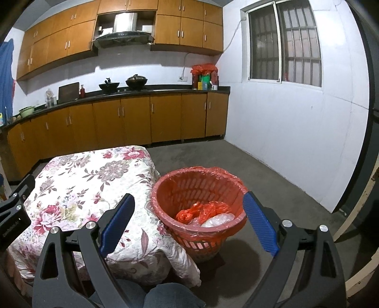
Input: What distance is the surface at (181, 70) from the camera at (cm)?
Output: 216.4 cm
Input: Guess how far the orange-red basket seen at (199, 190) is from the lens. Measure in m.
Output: 0.540 m
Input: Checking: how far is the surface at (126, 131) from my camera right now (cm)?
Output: 174.3 cm
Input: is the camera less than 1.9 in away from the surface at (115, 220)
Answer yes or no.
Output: no
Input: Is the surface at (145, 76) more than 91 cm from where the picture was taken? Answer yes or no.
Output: yes
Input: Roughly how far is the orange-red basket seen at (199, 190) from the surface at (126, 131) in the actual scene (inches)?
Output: 60.3 in
